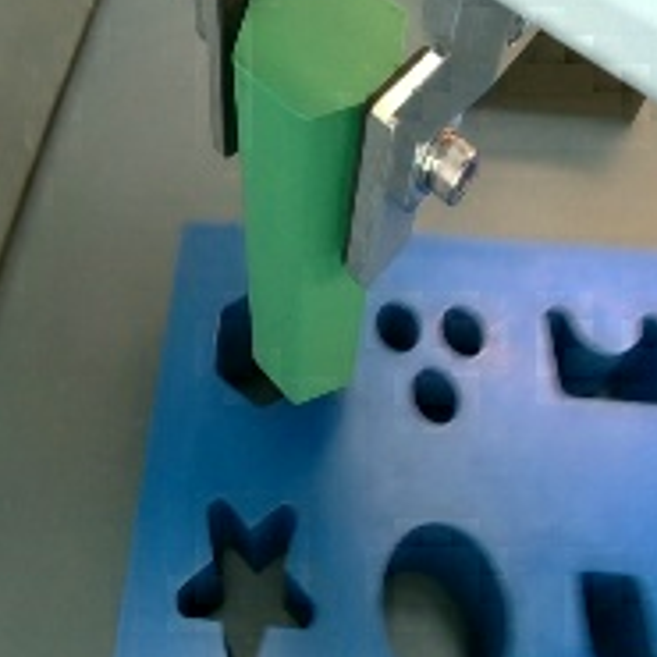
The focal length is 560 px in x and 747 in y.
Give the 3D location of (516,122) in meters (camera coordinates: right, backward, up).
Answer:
(0.118, -0.360, 0.098)

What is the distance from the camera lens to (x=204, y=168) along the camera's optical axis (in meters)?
0.327

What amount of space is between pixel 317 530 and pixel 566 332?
0.414 ft

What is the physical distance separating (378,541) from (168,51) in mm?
291

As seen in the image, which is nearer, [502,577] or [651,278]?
[502,577]

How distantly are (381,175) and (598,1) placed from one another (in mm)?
56

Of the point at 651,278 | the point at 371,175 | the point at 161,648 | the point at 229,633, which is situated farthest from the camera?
the point at 651,278

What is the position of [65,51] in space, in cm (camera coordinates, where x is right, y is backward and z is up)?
(-17.8, -35.3, 14.1)

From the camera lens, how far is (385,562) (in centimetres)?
19.6

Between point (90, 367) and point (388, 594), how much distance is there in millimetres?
162

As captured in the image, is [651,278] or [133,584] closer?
[133,584]

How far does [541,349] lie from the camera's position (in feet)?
0.773

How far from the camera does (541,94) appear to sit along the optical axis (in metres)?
0.356

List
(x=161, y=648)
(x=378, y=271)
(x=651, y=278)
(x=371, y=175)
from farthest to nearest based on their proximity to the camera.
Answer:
(x=651, y=278)
(x=161, y=648)
(x=378, y=271)
(x=371, y=175)

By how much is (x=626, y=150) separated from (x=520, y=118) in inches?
2.52

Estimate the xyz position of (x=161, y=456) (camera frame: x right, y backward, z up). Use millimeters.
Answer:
(-63, -206, -36)

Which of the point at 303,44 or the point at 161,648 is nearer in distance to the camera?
the point at 303,44

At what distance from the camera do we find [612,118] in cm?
36.7

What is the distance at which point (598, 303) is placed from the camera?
24.7 cm

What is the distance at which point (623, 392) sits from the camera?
270 millimetres

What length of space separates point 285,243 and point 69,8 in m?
0.308

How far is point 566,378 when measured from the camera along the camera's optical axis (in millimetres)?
258

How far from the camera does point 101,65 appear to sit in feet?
1.180
